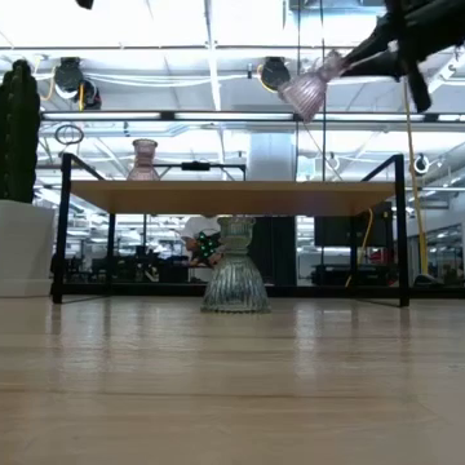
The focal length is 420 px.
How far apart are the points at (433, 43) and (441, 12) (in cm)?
3.3
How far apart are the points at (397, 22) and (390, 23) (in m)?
0.007
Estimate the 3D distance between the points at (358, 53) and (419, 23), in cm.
7.4
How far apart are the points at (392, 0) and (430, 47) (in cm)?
7.5
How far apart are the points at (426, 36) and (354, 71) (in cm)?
9.2
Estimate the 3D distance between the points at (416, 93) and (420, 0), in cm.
11.2
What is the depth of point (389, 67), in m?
0.528
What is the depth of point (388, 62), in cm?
52.5
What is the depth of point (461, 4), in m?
0.475
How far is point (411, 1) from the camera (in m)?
0.540
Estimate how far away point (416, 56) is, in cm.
51.6
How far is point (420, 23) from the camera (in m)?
0.495
